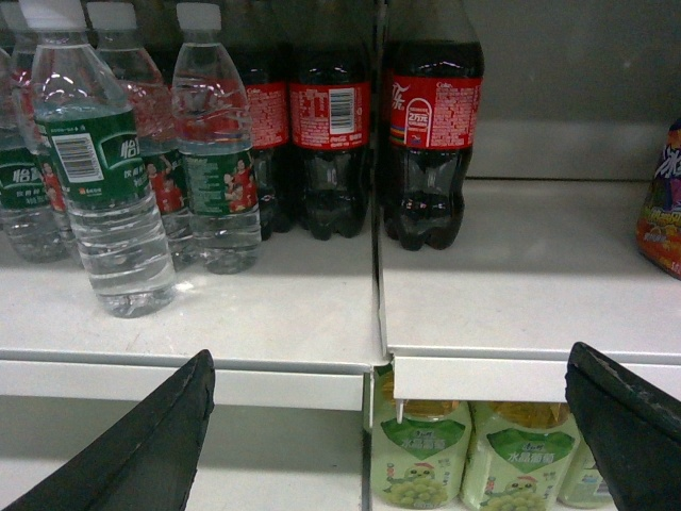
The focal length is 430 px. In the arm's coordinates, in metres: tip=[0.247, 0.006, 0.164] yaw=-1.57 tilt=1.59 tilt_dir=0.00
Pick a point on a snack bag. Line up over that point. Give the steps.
Snack bag: pixel (662, 203)
Going straight down, the gripper lands: below the picture
Error right in the picture ≈ 0.275 m
Error up in the picture ≈ 0.291 m
Picture right, in the arm's axes = (cos(yaw), sin(yaw)) = (cos(-1.57), sin(-1.57)) = (0.001, -1.000)
Picture up, in the arm's axes = (-sin(yaw), cos(yaw)) = (1.000, 0.001)
Move = error right × picture right + error up × picture up = 0.275 × (0.001, -1.000) + 0.291 × (1.000, 0.001) = (0.291, -0.275) m
Goal = tip + move = (0.247, 0.006) + (0.291, -0.275) = (0.538, -0.269) m
Length of the move = √(0.291² + (-0.275)²) = 0.400 m
Lined up before the move (within 0.02 m)? 0.400 ≥ 0.02, so no
